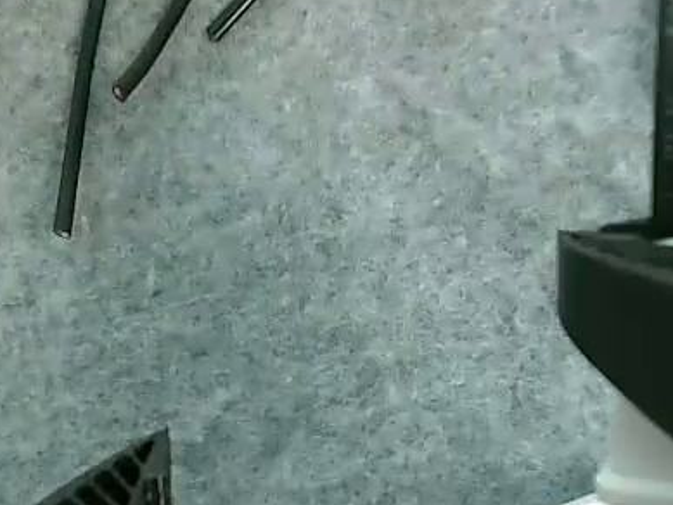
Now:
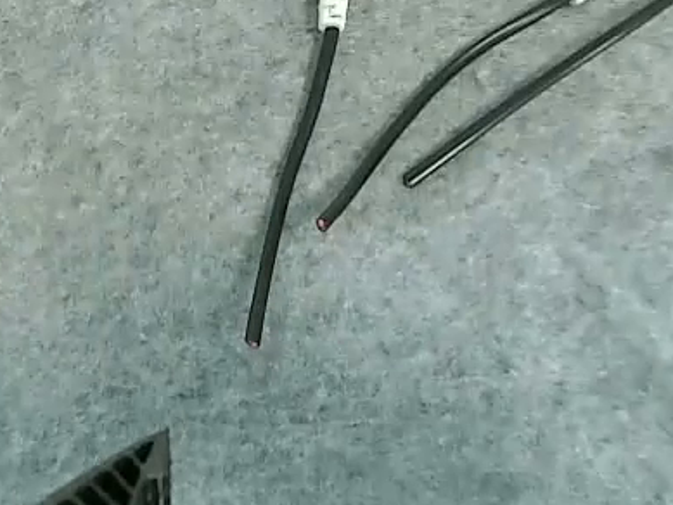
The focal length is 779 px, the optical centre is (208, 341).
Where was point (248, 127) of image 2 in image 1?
[38, 6]
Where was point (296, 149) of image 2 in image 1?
[91, 21]
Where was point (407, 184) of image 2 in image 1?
[212, 38]
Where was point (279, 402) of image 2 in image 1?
[111, 294]
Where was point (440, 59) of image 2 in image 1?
out of view
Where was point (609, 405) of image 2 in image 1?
[448, 233]
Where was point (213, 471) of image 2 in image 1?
[51, 379]
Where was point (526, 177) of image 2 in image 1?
[335, 8]
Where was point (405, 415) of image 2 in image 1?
[243, 284]
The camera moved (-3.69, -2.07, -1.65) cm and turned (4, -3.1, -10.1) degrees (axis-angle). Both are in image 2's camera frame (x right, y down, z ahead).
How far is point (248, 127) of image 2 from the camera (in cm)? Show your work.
In image 1: (38, 6)
Lens distortion: small
With the camera's turn undone = (38, 6) rotated by (-4, 3.1, 10.1) degrees = (140, 51)
Parallax in x = 140 - 248 = -108 px
Pixels from centre = 140 - 208 = -68 px
Depth = (focal length × move right - pixels from centre × move ahead) / parallax = (779 × (-3.69) - (-68) × (-1.65)) / (-108) = (-2874.51 - 112.2) / (-108) = -2986.71 / (-108) = 27.7 cm
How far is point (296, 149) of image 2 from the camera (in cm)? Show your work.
In image 1: (91, 21)
Lens distortion: small
With the camera's turn undone = (91, 21) rotated by (-4, 3.1, 10.1) degrees = (187, 73)
Parallax in x = 187 - 296 = -109 px
Pixels from centre = 187 - 208 = -21 px
Depth = (focal length × move right - pixels from centre × move ahead) / parallax = (779 × (-3.69) - (-21) × (-1.65)) / (-109) = (-2874.51 - 34.65) / (-109) = -2909.16 / (-109) = 26.7 cm
